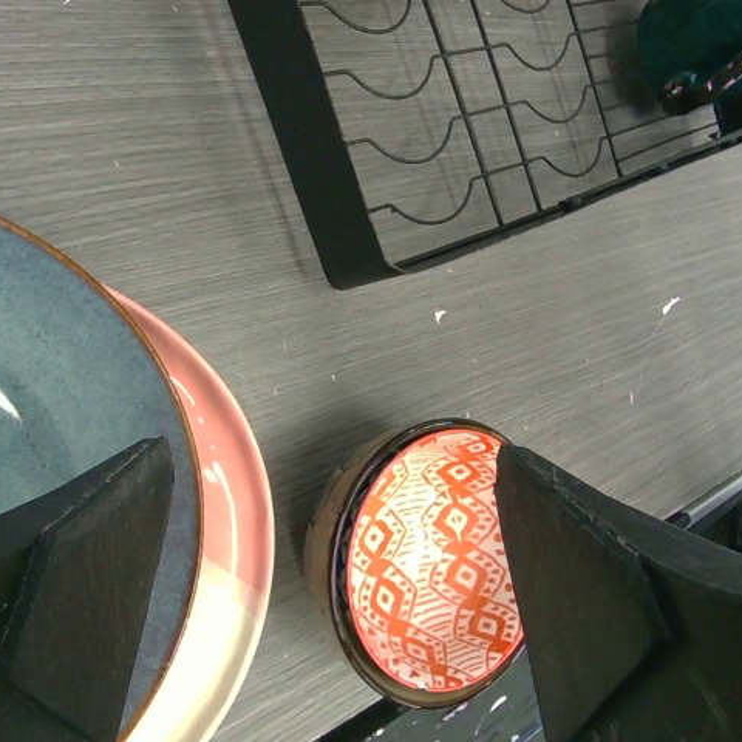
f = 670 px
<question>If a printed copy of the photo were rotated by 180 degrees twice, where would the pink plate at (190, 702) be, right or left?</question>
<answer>left</answer>
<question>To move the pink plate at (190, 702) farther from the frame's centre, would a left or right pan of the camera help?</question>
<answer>right</answer>
